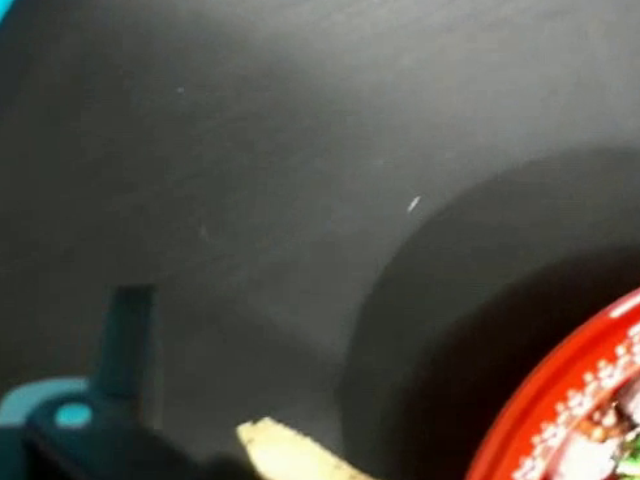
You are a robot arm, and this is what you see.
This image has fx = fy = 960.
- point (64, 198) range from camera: 27.5 centimeters
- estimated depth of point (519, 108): 29.0 centimeters
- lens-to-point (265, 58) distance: 27.5 centimeters
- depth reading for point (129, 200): 27.8 centimeters
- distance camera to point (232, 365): 29.5 centimeters
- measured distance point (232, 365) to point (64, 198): 7.3 centimeters
